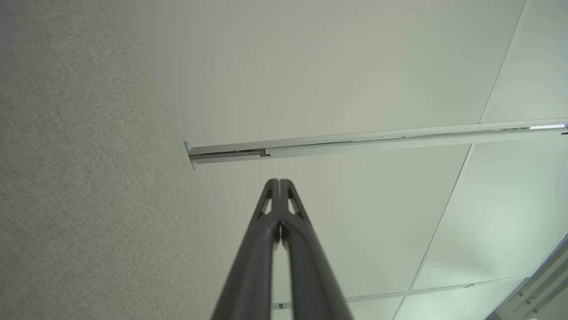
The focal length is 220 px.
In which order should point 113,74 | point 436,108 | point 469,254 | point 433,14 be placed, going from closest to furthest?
point 113,74 → point 433,14 → point 436,108 → point 469,254

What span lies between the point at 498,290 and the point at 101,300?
2.01 meters

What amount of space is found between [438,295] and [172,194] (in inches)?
65.09

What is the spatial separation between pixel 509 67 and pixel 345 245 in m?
0.90

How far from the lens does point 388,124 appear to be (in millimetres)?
751

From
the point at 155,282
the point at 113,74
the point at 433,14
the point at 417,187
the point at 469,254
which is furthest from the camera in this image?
the point at 469,254

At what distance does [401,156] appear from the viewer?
809mm

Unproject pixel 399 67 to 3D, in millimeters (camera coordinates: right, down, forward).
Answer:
(353, -310, 656)

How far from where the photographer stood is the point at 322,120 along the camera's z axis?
0.72 metres

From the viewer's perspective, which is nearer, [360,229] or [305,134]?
[305,134]

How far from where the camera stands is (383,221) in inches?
38.24

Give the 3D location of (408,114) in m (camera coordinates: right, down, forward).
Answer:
(0.427, -0.184, 0.738)

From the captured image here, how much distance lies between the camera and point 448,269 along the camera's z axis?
120.2 cm

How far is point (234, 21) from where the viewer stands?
56.3cm

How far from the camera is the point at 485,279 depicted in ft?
4.05

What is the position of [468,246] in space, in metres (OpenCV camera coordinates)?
(0.976, 0.412, 1.111)

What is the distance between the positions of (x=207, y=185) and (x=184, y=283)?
534 millimetres

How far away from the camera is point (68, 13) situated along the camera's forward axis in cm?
16.7

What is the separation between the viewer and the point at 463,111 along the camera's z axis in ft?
2.44

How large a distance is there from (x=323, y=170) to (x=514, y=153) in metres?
0.79

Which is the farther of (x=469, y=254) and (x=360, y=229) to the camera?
(x=469, y=254)

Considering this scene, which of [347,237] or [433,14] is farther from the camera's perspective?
[347,237]

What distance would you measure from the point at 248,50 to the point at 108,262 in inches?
23.17
